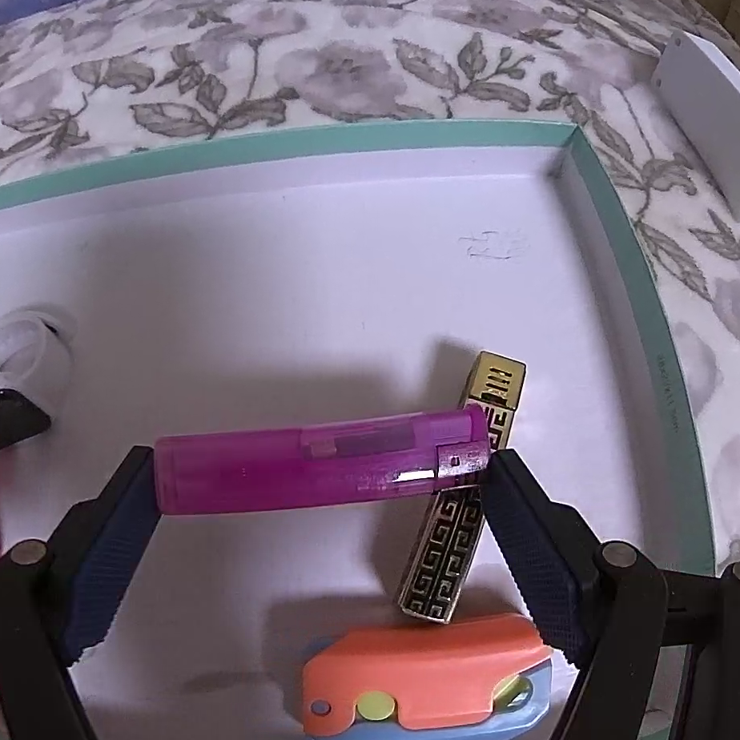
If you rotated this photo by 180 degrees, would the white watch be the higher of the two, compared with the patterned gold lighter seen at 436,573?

no

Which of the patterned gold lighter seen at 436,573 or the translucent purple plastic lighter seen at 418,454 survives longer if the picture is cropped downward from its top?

the patterned gold lighter

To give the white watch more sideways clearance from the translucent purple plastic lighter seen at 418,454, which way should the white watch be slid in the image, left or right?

left

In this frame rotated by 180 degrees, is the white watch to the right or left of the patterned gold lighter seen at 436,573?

right

